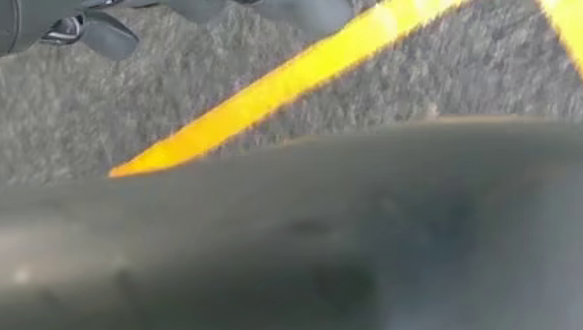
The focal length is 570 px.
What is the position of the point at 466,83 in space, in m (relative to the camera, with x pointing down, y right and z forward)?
(-0.071, 0.149, 0.527)

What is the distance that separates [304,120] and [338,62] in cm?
6.8

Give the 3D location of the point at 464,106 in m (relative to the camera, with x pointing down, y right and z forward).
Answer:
(-0.051, 0.148, 0.528)

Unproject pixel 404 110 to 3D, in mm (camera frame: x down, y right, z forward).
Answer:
(-51, 101, 552)

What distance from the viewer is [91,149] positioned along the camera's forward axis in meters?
0.737

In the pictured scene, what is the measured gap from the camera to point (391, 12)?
0.547 meters

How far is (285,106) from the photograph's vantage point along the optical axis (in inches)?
23.80

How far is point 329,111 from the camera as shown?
1.917ft

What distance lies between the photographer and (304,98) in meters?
0.594

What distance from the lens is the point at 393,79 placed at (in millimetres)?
552

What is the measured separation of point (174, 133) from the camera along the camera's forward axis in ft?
2.204

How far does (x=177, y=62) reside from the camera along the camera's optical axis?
65.8 centimetres

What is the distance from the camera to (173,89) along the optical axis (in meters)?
0.665
